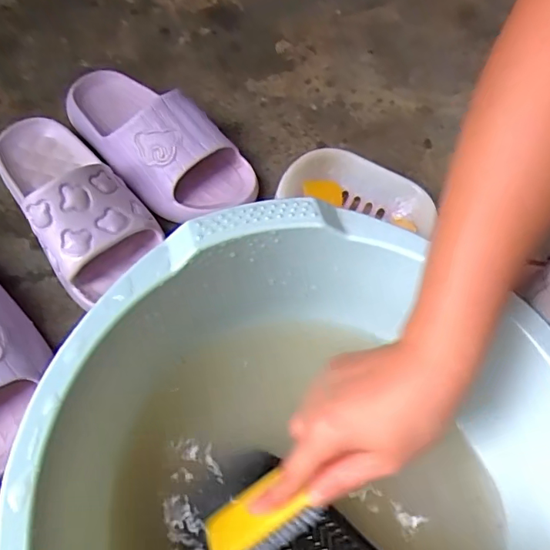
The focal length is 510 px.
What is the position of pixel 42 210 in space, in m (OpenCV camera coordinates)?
(-0.206, -0.057, 0.455)

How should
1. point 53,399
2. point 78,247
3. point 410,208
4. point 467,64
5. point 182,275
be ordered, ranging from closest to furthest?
point 53,399
point 182,275
point 78,247
point 410,208
point 467,64

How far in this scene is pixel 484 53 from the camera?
678mm

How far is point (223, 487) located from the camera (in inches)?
14.74

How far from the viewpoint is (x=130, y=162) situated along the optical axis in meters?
0.533

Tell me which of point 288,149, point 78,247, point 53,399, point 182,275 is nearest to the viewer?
point 53,399

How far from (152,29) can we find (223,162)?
0.282 m

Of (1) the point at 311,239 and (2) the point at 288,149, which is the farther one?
(2) the point at 288,149

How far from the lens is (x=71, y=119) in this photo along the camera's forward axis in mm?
586

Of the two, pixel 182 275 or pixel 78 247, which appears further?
pixel 78 247

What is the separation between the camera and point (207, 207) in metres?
0.536

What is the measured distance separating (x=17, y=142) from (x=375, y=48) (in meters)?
0.479

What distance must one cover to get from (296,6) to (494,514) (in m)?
0.829

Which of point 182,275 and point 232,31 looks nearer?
point 182,275

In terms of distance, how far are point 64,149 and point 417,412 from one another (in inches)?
18.05

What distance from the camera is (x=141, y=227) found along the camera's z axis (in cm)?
48.4

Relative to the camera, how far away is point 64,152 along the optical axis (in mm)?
556

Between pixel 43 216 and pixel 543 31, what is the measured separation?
40.0 cm

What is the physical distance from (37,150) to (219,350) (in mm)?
316

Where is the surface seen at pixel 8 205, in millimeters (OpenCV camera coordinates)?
(-276, -72, 532)

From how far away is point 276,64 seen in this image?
0.670 m

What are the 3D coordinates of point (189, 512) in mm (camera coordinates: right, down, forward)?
(-62, 171, 369)

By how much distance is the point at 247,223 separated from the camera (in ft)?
1.153
